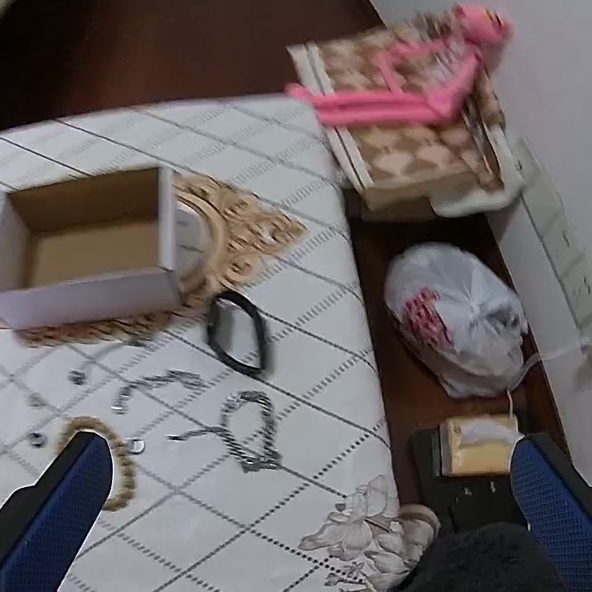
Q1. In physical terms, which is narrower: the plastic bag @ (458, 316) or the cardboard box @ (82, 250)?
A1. The cardboard box

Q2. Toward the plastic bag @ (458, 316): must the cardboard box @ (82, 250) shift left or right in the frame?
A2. Right

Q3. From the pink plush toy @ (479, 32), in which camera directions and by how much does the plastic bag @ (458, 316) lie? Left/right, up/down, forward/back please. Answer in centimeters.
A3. 7.3 cm left, 51.3 cm down, 0.2 cm back

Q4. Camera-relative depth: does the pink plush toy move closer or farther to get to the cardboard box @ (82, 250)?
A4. Closer

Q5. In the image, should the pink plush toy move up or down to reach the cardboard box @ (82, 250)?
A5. Down

